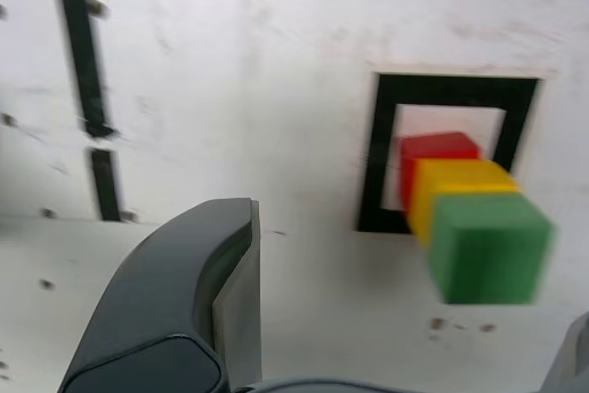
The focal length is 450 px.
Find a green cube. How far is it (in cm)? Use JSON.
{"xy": [491, 239], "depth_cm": 18.9}
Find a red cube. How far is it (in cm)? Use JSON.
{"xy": [450, 144], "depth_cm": 25.5}
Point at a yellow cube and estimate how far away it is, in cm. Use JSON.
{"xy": [441, 176], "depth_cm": 22.4}
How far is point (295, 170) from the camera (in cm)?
29.7
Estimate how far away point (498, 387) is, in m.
0.370
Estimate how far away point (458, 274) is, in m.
0.199
